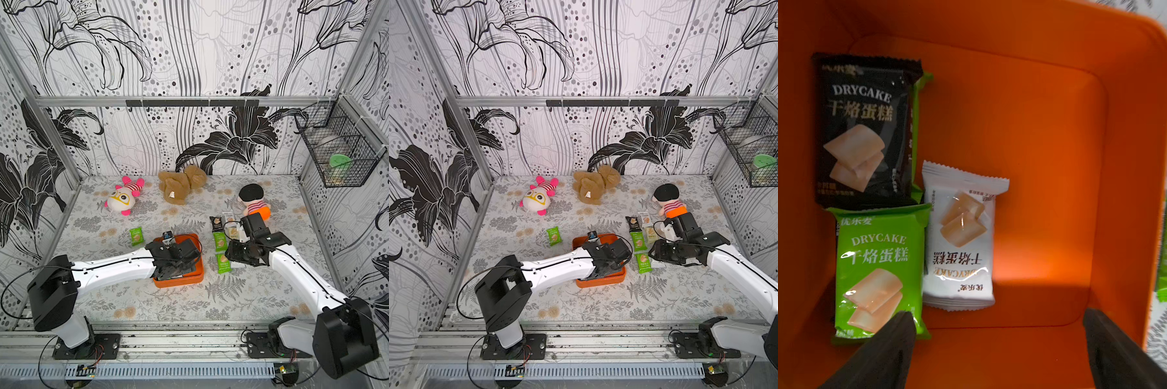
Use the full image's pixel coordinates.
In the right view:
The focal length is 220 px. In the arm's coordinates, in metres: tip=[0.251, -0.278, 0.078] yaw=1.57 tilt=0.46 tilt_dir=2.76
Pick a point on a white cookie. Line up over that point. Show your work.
White cookie: pixel (961, 236)
Spot straight below the gripper: (980, 273)
Gap right in the picture: about -0.012 m
Gap up in the picture: about 0.024 m
Picture right, in the arm's axes = (cos(yaw), sin(yaw)) = (cos(1.57), sin(1.57)) = (0.001, 1.000)
Picture up, in the arm's axes = (-sin(yaw), cos(yaw)) = (-1.000, 0.001)
Move = gap right * picture right + gap up * picture up = -0.012 * (0.001, 1.000) + 0.024 * (-1.000, 0.001) = (-0.024, -0.012) m
New position = tip + move = (0.251, -0.278) + (-0.024, -0.012) = (0.227, -0.290) m
Length of the move = sqrt((-0.024)^2 + (-0.012)^2) = 0.027 m
Already lined up (within 0.02 m)? 0.027 >= 0.02, so no
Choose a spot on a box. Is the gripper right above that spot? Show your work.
Box: pixel (1134, 168)
Spot straight below the gripper: (980, 273)
Gap right in the picture: about 0.099 m
Gap up in the picture: about 0.064 m
Picture right, in the arm's axes = (cos(yaw), sin(yaw)) = (cos(1.57), sin(1.57)) = (0.001, 1.000)
Picture up, in the arm's axes = (-sin(yaw), cos(yaw)) = (-1.000, 0.001)
Move = gap right * picture right + gap up * picture up = 0.099 * (0.001, 1.000) + 0.064 * (-1.000, 0.001) = (-0.064, 0.099) m
New position = tip + move = (0.251, -0.278) + (-0.064, 0.099) = (0.187, -0.179) m
Length of the move = sqrt((-0.064)^2 + 0.099^2) = 0.118 m
Lined up (within 0.02 m)? 0.118 >= 0.02, so no
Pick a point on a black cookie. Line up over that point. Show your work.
Black cookie: pixel (867, 131)
Spot straight below the gripper: (980, 273)
Gap right in the picture: about -0.061 m
Gap up in the picture: about 0.081 m
Picture right, in the arm's axes = (cos(yaw), sin(yaw)) = (cos(1.57), sin(1.57)) = (0.001, 1.000)
Picture up, in the arm's axes = (-sin(yaw), cos(yaw)) = (-1.000, 0.001)
Move = gap right * picture right + gap up * picture up = -0.061 * (0.001, 1.000) + 0.081 * (-1.000, 0.001) = (-0.081, -0.061) m
New position = tip + move = (0.251, -0.278) + (-0.081, -0.061) = (0.170, -0.339) m
Length of the move = sqrt((-0.081)^2 + (-0.061)^2) = 0.101 m
Already lined up (within 0.02 m)? 0.101 >= 0.02, so no
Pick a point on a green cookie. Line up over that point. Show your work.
Green cookie: pixel (880, 269)
Spot straight below the gripper: (980, 273)
Gap right in the picture: about -0.057 m
Gap up in the picture: about 0.012 m
Picture right, in the arm's axes = (cos(yaw), sin(yaw)) = (cos(1.57), sin(1.57)) = (0.001, 1.000)
Picture up, in the arm's axes = (-sin(yaw), cos(yaw)) = (-1.000, 0.001)
Move = gap right * picture right + gap up * picture up = -0.057 * (0.001, 1.000) + 0.012 * (-1.000, 0.001) = (-0.012, -0.057) m
New position = tip + move = (0.251, -0.278) + (-0.012, -0.057) = (0.239, -0.335) m
Length of the move = sqrt((-0.012)^2 + (-0.057)^2) = 0.058 m
Already lined up (within 0.02 m)? 0.058 >= 0.02, so no
